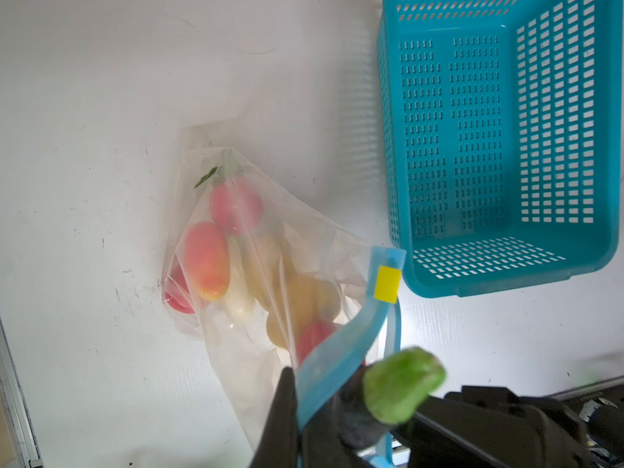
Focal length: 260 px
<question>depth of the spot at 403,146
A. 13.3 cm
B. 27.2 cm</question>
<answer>B</answer>
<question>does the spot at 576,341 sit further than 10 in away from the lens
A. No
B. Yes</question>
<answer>B</answer>
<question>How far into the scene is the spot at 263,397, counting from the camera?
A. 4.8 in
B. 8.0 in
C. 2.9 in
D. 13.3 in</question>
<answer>D</answer>
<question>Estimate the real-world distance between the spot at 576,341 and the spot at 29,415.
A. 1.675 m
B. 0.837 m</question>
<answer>B</answer>
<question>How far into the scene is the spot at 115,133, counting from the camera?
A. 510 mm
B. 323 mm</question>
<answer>B</answer>
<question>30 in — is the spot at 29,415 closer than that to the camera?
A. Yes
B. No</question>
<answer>A</answer>
